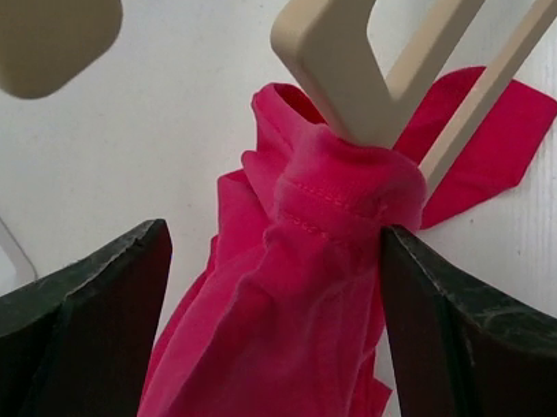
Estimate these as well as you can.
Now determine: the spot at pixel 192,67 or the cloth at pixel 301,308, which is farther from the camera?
the spot at pixel 192,67
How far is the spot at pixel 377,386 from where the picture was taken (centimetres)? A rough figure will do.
about 38 cm
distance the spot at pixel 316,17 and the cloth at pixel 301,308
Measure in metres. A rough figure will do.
about 0.08 m
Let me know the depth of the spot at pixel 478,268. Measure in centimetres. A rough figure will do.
about 38 cm
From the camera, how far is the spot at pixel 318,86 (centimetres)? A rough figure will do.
about 12 cm
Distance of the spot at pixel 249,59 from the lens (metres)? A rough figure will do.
about 0.44 m
